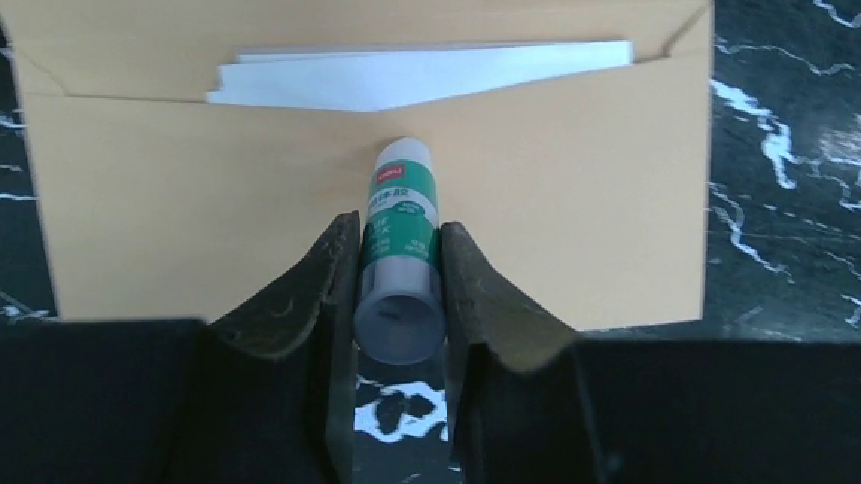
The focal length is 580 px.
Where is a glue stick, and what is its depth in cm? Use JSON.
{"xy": [399, 313], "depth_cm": 11.5}
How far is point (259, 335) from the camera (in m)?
0.076
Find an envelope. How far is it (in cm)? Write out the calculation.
Location: (180, 201)
Endpoints: (17, 73), (706, 85)
Span in the image = sqrt((706 - 17)^2 + (85 - 73)^2) = 689 px
Physical span ≈ 22.0 cm
Distance = focal length * physical span / span in the image = 580 * 22.0 / 689 = 18.5 cm
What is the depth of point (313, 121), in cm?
18.6
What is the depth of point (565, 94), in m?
0.188
